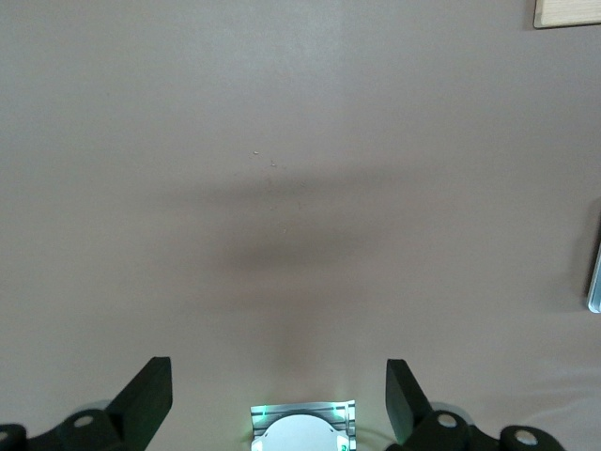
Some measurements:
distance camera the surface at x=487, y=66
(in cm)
48.8 centimeters

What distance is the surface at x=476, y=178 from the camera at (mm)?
540 millimeters

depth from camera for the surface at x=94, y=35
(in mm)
462 millimeters

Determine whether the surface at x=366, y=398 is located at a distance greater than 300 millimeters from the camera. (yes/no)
yes

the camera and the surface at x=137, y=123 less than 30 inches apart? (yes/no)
yes

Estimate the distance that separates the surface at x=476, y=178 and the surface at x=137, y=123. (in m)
0.494 meters

